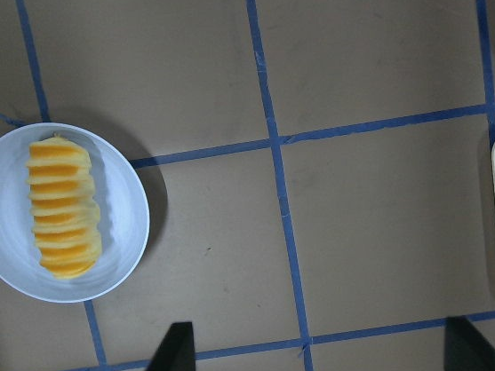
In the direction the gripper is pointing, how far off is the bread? 10.5 inches
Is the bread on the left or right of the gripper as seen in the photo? left
